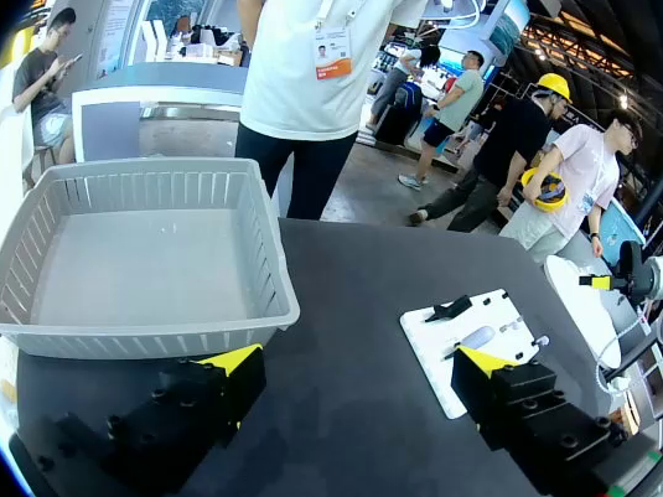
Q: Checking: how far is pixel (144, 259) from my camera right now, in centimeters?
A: around 24.1 cm
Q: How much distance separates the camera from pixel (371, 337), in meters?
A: around 0.283 m
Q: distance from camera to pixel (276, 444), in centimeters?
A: around 17.7 cm
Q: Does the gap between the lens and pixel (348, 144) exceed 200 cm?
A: no
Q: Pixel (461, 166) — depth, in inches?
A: around 143.4 in
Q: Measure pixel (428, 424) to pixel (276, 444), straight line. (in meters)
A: around 0.160 m
